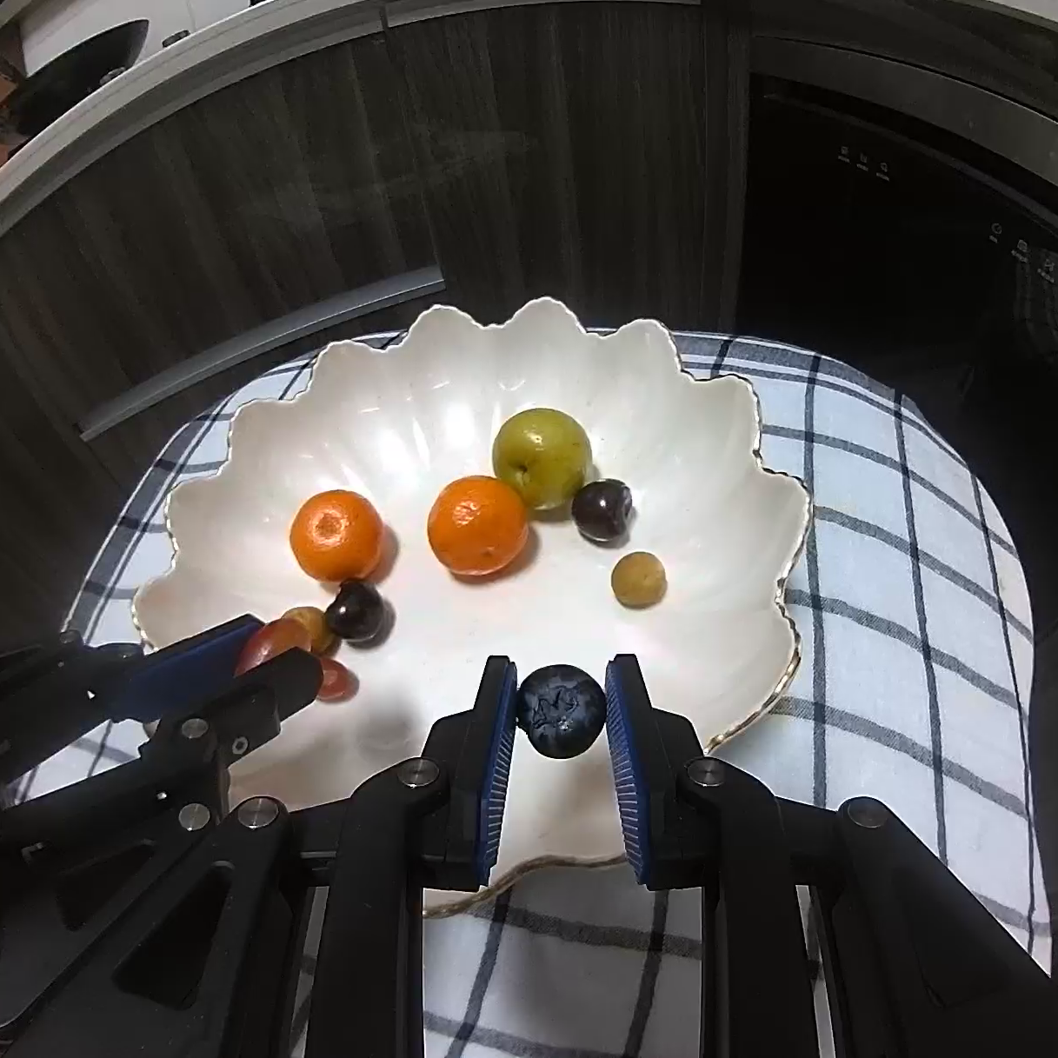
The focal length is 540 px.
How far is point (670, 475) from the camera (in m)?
0.245
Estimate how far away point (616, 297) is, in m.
0.696
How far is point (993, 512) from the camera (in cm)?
24.1
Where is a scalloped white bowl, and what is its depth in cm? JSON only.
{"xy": [389, 424], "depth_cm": 28.7}
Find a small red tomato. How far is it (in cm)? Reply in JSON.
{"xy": [283, 635], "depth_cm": 14.7}
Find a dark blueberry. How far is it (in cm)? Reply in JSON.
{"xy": [559, 698], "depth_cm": 11.3}
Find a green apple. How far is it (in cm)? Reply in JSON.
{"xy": [540, 448], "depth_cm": 23.5}
